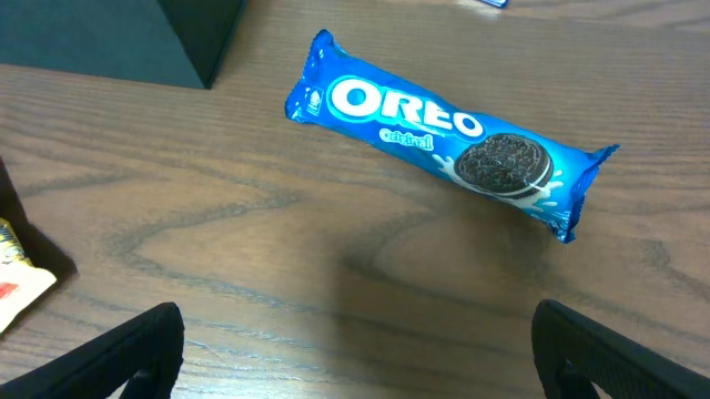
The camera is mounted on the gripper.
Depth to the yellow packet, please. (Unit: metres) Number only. 0.186
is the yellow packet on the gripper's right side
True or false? False
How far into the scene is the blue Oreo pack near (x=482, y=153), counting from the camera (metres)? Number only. 0.188
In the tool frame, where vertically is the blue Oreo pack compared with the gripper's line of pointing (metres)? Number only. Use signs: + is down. -0.014
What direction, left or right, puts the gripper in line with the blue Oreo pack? right
